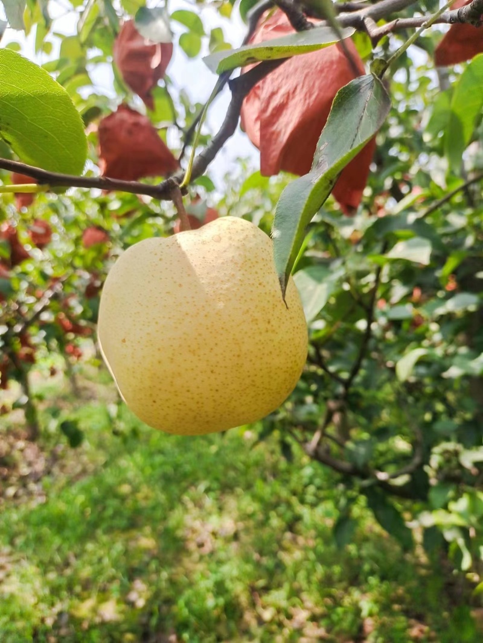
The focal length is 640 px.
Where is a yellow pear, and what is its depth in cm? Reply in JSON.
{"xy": [202, 329], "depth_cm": 30.8}
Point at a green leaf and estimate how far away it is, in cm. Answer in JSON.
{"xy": [326, 164], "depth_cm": 23.5}
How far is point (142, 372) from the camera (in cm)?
31.3
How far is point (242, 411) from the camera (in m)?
0.325
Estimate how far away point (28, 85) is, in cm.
28.3
